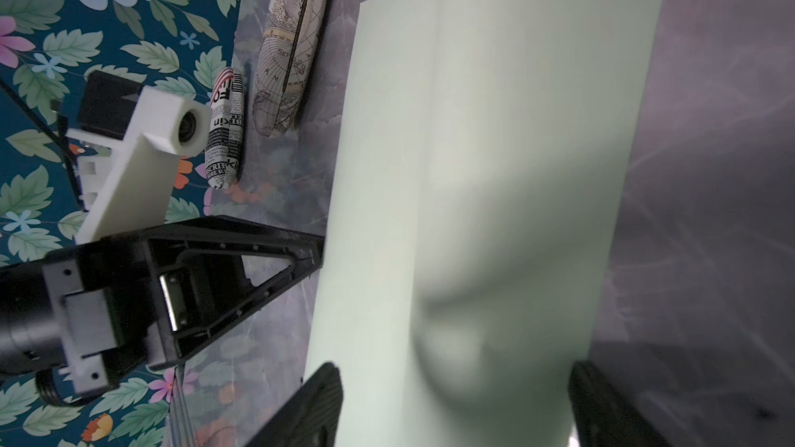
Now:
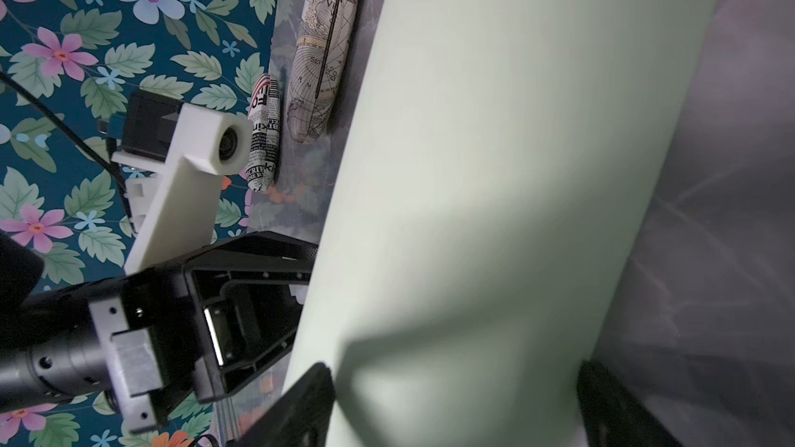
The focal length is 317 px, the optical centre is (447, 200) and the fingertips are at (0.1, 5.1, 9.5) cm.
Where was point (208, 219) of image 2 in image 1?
[162, 209]
